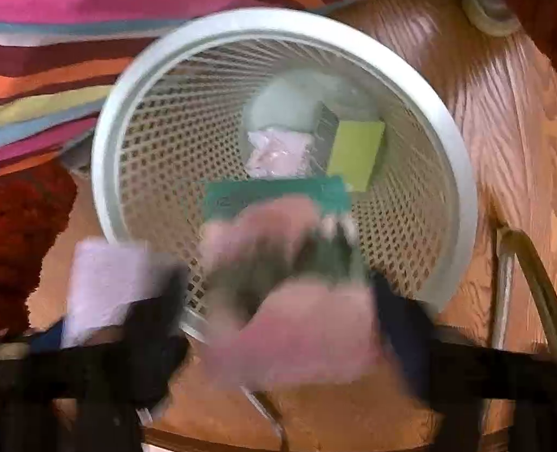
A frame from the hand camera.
Input: depth from camera for the spot at x=264, y=223
(in centimetres) Return JSON.
Output: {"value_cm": 11.4}
Input: Check whether the spot at x=292, y=217 lies at a greater depth than the spot at x=393, y=33. Return JSON.
Output: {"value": false}
Input: Find the distance between the spot at x=460, y=62 and the camera. (in centimetres) Return JSON.
Output: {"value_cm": 30.5}
Input: Please determine whether the spot at x=421, y=168 is closer to the camera than the spot at x=66, y=166. Return JSON.
Output: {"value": true}
